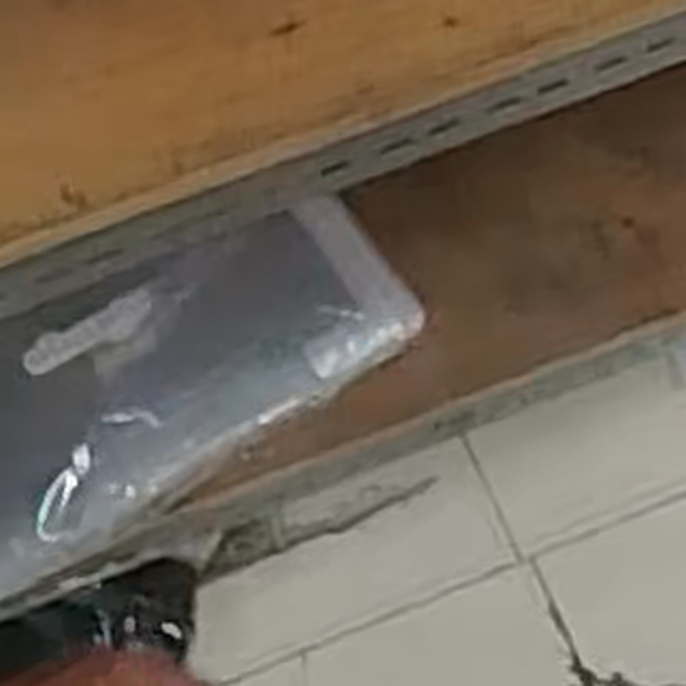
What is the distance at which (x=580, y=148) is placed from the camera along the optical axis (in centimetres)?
104.0

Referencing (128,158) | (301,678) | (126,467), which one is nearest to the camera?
(128,158)

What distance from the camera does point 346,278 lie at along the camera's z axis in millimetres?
959

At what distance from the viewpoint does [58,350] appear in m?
0.952

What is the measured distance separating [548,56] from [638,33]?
1.75 inches

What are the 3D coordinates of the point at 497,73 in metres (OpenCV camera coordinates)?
(0.062, -0.108, 0.635)

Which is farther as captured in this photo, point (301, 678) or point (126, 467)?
point (301, 678)

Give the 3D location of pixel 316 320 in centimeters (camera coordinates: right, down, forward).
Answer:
(-1.6, -1.3, 94.6)

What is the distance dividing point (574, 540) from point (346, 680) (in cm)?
22.6

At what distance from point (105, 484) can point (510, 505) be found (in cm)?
51.7

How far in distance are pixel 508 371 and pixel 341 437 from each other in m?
0.111

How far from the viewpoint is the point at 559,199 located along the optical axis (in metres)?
1.018

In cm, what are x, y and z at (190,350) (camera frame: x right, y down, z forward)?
(-9.1, 0.5, 94.4)

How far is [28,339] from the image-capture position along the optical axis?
3.113ft

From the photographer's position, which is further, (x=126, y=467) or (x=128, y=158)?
(x=126, y=467)

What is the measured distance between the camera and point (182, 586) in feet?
4.125

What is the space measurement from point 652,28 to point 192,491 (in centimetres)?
40.5

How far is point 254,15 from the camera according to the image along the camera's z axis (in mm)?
633

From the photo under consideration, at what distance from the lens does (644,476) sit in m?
1.339

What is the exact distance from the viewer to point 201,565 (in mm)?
1309

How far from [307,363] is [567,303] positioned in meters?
0.174

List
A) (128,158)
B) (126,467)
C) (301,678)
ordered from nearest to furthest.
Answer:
1. (128,158)
2. (126,467)
3. (301,678)

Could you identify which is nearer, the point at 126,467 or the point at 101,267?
the point at 101,267
